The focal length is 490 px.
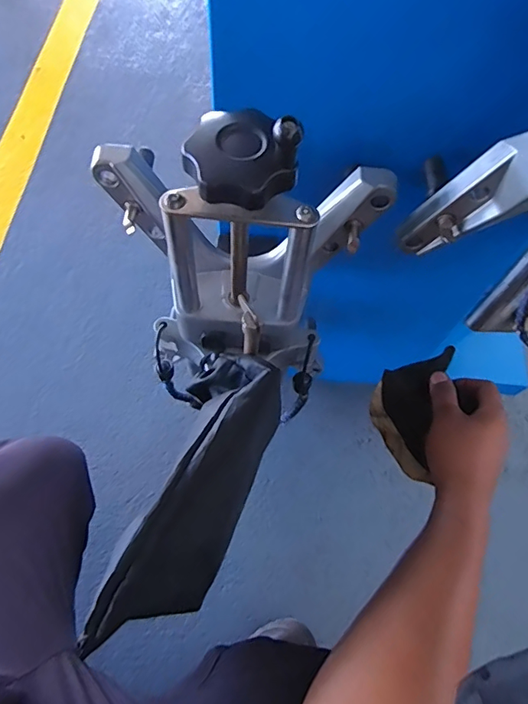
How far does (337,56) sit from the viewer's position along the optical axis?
16.69 inches

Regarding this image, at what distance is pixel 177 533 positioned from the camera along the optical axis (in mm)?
378

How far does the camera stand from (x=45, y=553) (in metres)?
0.553

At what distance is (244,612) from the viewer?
824 millimetres

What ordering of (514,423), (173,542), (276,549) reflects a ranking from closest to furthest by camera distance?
1. (173,542)
2. (276,549)
3. (514,423)

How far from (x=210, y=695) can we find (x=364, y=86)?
55.9 centimetres

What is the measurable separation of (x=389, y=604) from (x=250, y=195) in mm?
308

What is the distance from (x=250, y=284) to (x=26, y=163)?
1046 millimetres

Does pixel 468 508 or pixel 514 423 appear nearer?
pixel 468 508

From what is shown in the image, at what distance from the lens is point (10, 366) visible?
1003 mm

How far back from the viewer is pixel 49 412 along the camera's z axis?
96.7 cm

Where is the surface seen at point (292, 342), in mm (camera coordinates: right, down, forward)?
(29, -10, 494)

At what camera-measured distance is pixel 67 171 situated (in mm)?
1212

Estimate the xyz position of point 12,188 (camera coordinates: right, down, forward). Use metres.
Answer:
(-0.618, -0.402, 1.200)

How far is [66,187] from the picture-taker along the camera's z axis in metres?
1.197

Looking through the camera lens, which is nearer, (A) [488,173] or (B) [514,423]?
(A) [488,173]

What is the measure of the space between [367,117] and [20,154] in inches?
43.53

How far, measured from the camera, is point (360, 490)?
921 millimetres

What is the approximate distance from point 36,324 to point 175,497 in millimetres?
821

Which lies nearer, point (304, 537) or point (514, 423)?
point (304, 537)

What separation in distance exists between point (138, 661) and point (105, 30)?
5.406ft

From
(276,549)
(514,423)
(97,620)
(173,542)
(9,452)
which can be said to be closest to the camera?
(97,620)

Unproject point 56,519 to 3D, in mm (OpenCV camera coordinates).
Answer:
(-246, 198, 578)
